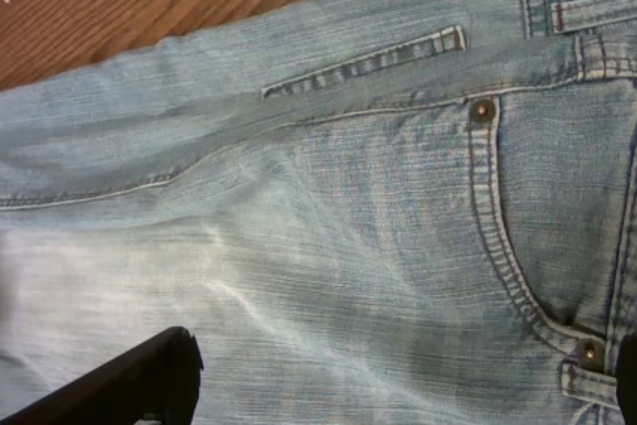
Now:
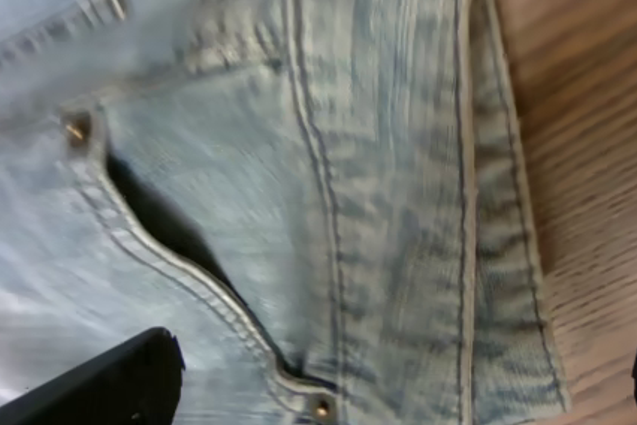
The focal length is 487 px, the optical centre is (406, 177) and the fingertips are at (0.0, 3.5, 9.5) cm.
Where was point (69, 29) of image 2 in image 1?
[416, 55]
